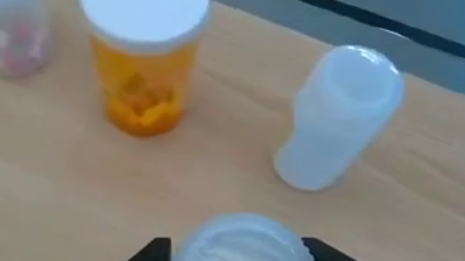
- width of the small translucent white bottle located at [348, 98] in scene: 3.3 cm.
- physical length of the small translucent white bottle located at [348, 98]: 6.5 cm.
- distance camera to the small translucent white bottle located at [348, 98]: 15.4 cm.
